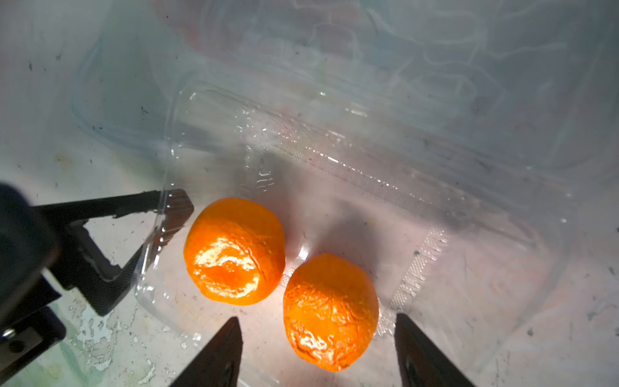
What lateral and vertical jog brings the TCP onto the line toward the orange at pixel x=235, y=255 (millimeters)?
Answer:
Move 43 millimetres to the left and 8 millimetres up to align with the orange at pixel x=235, y=255.
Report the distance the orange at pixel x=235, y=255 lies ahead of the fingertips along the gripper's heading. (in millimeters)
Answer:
About 32 millimetres.
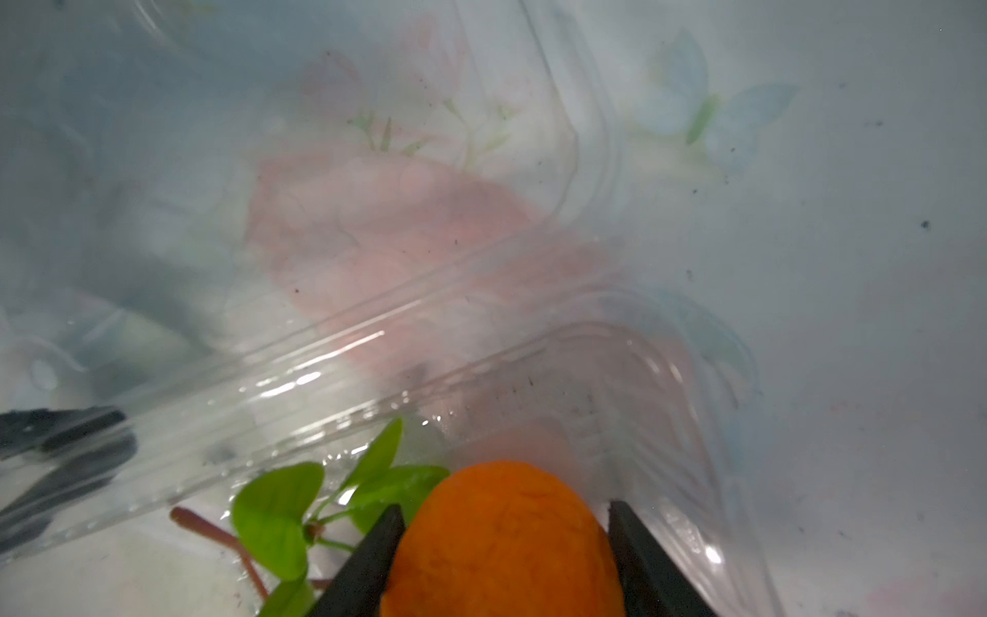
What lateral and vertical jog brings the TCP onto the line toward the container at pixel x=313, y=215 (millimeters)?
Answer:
Move 68 millimetres to the left and 63 millimetres up to align with the container at pixel x=313, y=215.
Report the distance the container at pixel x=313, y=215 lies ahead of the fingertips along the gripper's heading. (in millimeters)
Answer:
About 66 millimetres.
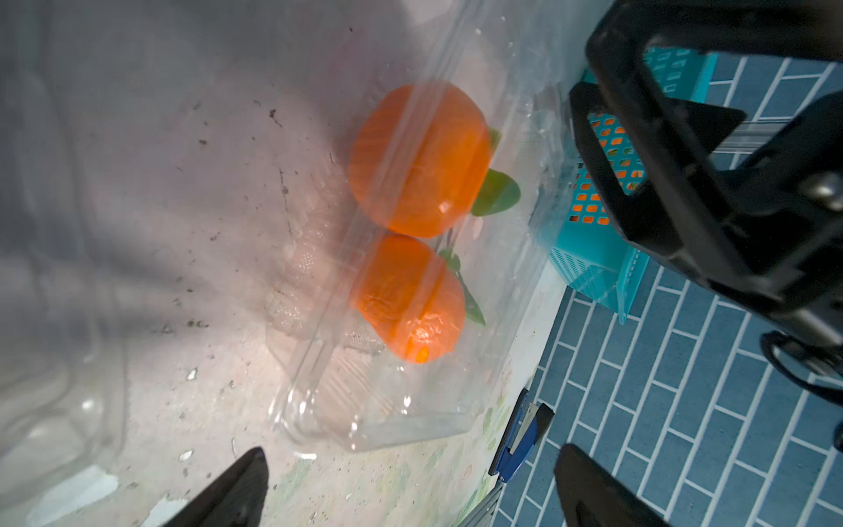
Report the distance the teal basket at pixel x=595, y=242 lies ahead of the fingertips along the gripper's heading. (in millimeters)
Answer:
About 206 millimetres.
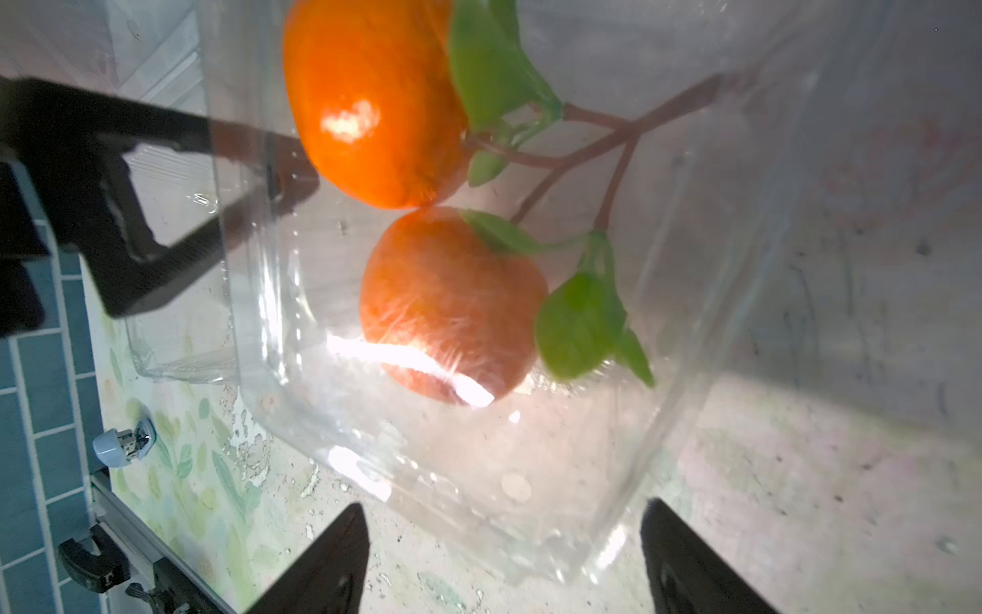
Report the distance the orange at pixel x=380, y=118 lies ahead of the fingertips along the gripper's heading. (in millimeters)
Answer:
About 41 millimetres.
